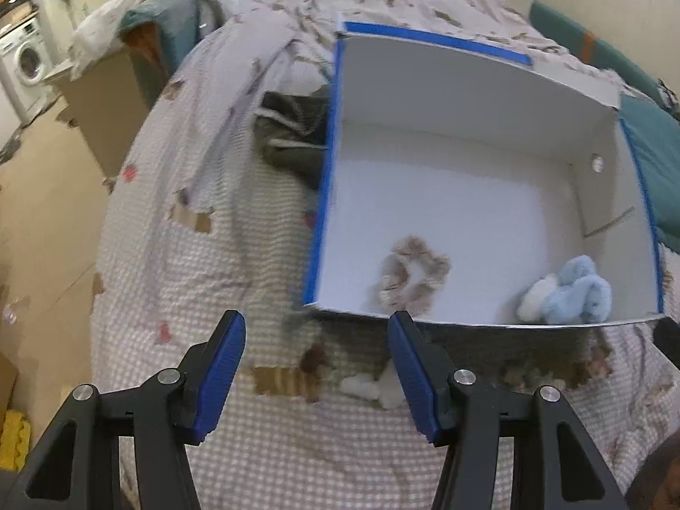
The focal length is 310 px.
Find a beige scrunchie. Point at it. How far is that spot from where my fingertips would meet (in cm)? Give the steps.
Where the fingertips would meet: at (315, 315), depth ≈ 13.1 cm
Beige scrunchie: at (396, 297), depth ≈ 26.6 cm
Ahead = object depth - fingertip depth = 26.6 - 13.1 = 13.5 cm
Right of the fingertips ≈ 7.1 cm
Down from the fingertips ≈ 2.1 cm
Distance = sqrt(ahead^2 + right^2 + down^2) = sqrt(13.5^2 + 7.1^2 + 2.1^2) = 15.4 cm
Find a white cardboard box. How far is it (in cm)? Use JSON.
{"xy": [457, 145], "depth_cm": 32.8}
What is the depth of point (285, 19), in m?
0.657
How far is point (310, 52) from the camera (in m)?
0.591
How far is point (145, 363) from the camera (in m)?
0.228
